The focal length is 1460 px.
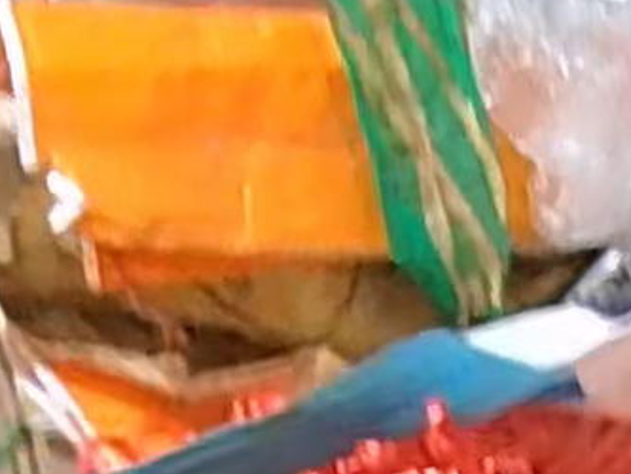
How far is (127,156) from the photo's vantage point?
428mm

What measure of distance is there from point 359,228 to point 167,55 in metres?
0.079

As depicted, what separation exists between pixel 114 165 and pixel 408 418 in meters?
0.118

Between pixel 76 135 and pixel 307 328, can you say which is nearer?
pixel 76 135

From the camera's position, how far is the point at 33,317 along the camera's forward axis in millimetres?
490

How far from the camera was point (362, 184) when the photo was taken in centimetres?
45.8

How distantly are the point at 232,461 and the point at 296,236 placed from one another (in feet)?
0.324

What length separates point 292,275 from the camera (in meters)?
0.467

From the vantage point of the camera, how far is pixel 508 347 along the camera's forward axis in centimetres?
46.6

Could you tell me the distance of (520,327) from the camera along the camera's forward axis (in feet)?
1.542

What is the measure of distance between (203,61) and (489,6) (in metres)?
0.090

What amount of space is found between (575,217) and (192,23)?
0.134 metres

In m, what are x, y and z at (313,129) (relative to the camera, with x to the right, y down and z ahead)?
(-0.001, -0.033, 0.456)

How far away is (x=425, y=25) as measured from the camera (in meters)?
0.463

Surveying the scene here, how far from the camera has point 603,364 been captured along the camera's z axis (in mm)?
413

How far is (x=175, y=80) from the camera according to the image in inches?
17.44

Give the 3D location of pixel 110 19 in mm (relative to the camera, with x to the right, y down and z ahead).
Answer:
(-62, -66, 447)

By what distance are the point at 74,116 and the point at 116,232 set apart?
0.035m

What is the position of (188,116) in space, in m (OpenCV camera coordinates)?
(-0.038, -0.036, 0.442)
